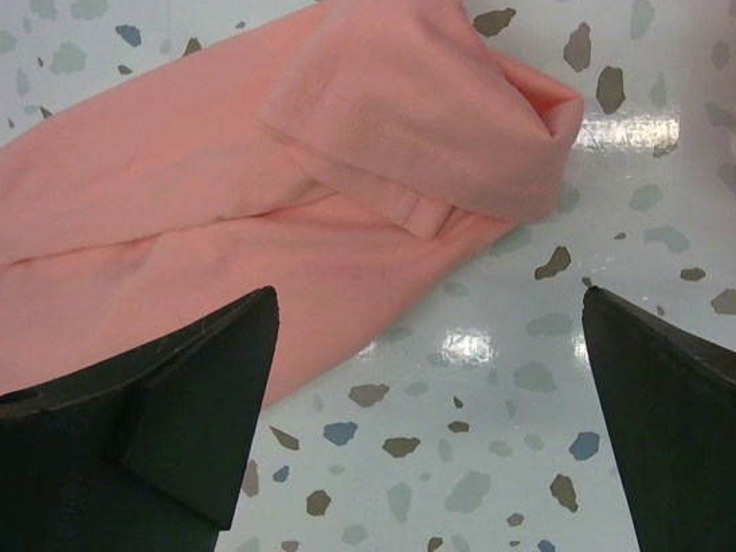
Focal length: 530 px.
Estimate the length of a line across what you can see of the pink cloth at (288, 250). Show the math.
Actual size ≈ 16.8 cm
Edge pixels: (188, 57), (344, 357)
Size in pixels = sqrt((344 - 188)^2 + (357 - 57)^2) = 338 px
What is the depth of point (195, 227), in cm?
27.0
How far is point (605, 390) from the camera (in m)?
0.13
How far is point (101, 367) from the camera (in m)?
0.09
